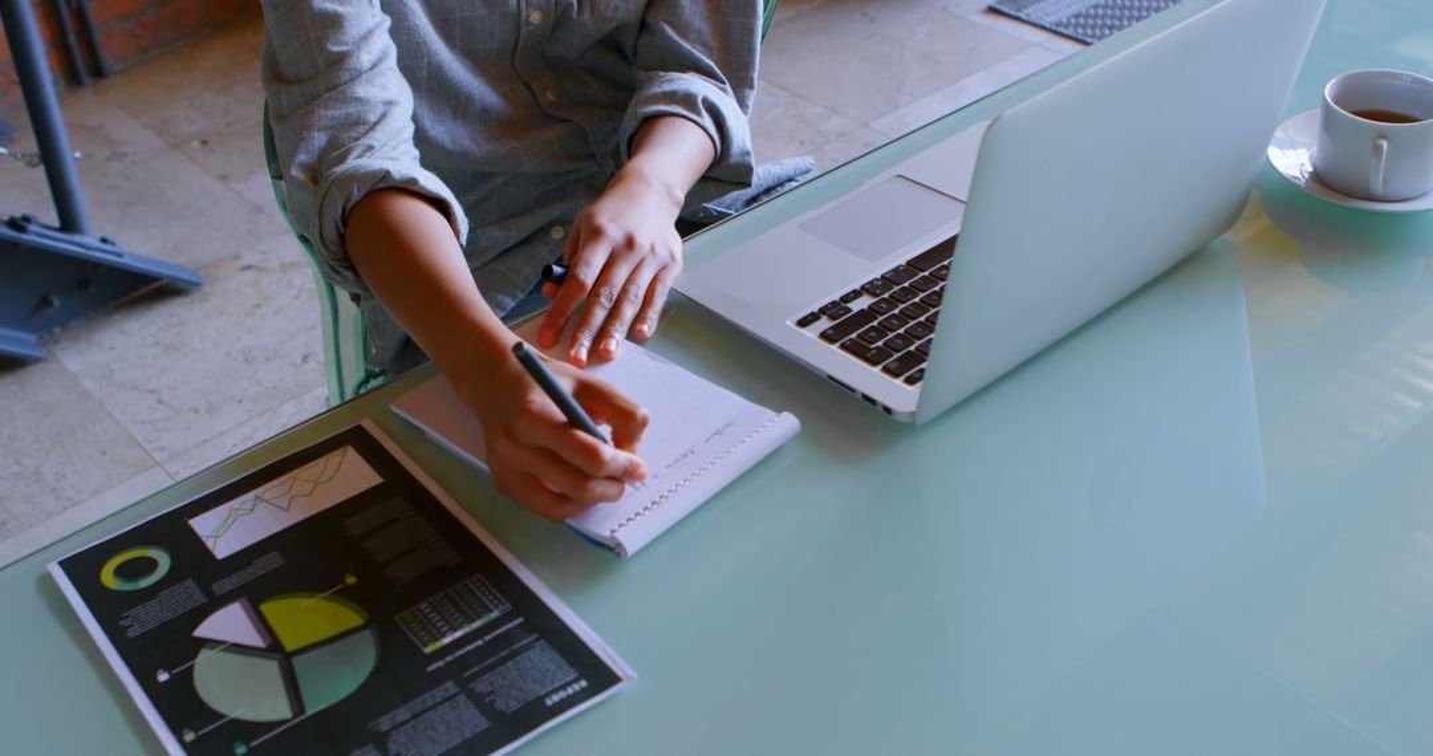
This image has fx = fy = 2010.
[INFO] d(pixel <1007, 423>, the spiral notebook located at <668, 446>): 0.195 m
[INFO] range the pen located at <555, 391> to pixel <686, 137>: 0.369 m
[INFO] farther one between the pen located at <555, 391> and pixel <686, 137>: pixel <686, 137>
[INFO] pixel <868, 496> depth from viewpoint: 1.088 m
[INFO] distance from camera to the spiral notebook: 1.104 m
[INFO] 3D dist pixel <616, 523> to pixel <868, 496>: 0.139 m
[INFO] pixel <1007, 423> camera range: 1.140 m
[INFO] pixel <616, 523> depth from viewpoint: 1.056 m
